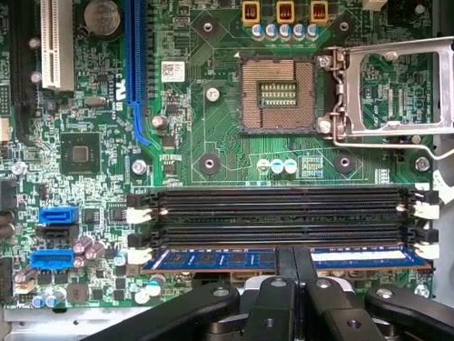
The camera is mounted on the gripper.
> Can I get the width of the processor socket? Tell me briefly.
Around 4 centimetres across.
> Distance of the processor socket from the lens? Tell me briefly.
Somewhere near 20 centimetres.
> Between the green motherboard located at x=204, y=134 and the ram located at x=217, y=258, what's the distance? Tell me briefly.
7 centimetres or so.
